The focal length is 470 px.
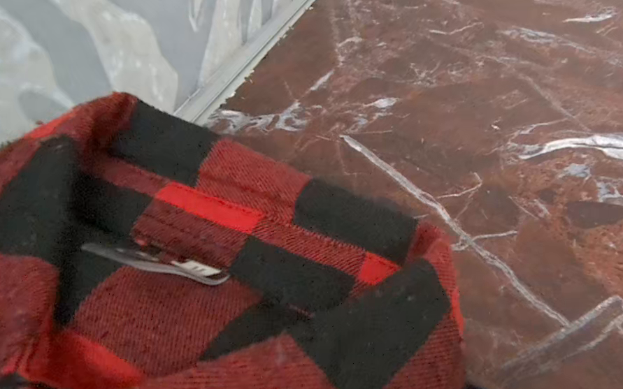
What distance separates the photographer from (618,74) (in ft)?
0.797

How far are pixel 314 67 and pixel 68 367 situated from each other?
0.207 m

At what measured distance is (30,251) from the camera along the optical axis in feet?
0.487

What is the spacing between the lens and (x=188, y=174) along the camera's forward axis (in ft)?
0.568

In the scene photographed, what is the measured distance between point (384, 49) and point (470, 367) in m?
0.196

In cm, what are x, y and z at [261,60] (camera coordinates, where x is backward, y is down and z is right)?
(-30.8, -7.8, -2.8)

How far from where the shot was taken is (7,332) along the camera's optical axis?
13.5cm

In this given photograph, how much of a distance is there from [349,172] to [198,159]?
0.084 meters

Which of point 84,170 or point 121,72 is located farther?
point 121,72

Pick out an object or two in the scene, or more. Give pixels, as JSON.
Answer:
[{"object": "cloth", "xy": [173, 361]}]

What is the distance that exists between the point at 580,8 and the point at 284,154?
216mm

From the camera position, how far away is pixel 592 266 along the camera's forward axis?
0.175 m

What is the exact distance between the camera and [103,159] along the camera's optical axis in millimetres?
185

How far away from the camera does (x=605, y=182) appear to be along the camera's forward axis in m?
0.199

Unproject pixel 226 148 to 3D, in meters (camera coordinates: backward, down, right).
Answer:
(-0.172, -0.015, -0.027)

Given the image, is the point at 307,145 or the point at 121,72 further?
the point at 121,72

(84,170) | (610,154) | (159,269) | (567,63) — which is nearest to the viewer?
(159,269)

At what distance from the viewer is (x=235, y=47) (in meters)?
0.413
